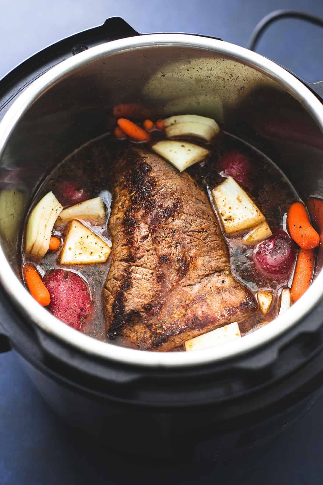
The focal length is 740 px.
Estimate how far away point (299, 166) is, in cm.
64.3
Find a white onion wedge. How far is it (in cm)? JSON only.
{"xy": [41, 225], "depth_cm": 61.7}
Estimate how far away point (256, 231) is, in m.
0.62
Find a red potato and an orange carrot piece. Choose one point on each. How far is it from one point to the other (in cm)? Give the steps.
Red potato: at (68, 297), depth ≈ 58.6 cm
Orange carrot piece: at (302, 273), depth ≈ 60.0 cm
Gap in the image plane ≈ 18.8 cm
Depth gap = 60.0 − 58.6 = 1.4 cm
Total distance = √(gap in the image plane² + depth gap²) = √(18.8² + 1.4²) = 18.9 cm
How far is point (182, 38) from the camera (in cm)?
58.9
